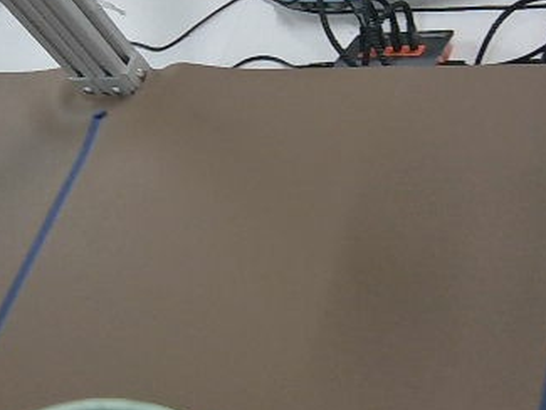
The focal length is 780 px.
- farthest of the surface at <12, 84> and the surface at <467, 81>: surface at <12, 84>
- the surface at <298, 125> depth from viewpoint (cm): 54.3
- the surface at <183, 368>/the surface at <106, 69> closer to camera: surface at <183, 368>
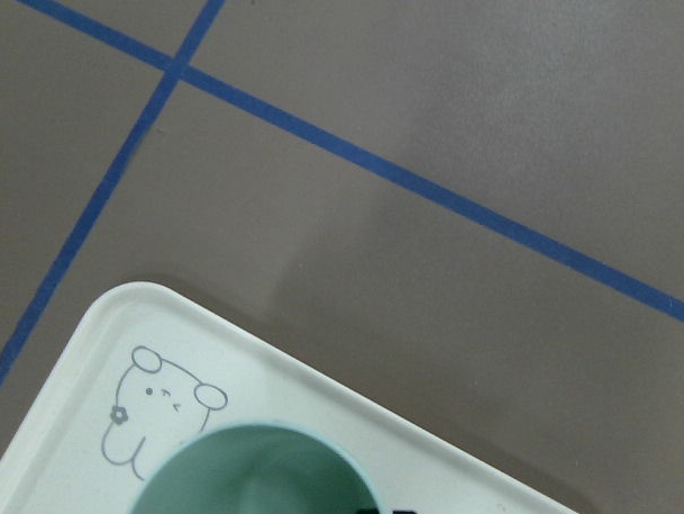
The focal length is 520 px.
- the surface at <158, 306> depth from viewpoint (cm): 27.9
